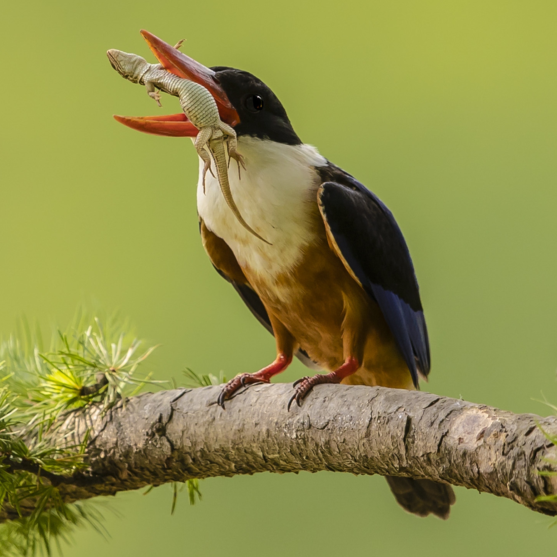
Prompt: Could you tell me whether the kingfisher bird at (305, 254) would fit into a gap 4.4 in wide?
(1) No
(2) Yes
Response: (2)

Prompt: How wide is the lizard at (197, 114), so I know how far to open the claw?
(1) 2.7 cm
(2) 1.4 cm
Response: (2)

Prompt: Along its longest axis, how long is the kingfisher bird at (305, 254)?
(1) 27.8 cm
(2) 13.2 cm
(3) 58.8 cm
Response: (1)

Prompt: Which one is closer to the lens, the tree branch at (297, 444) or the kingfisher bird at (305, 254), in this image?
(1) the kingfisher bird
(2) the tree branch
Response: (2)

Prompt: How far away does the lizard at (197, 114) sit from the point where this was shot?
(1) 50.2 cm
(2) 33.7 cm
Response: (1)

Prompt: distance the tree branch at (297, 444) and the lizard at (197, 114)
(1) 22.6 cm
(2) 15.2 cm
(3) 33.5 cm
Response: (2)

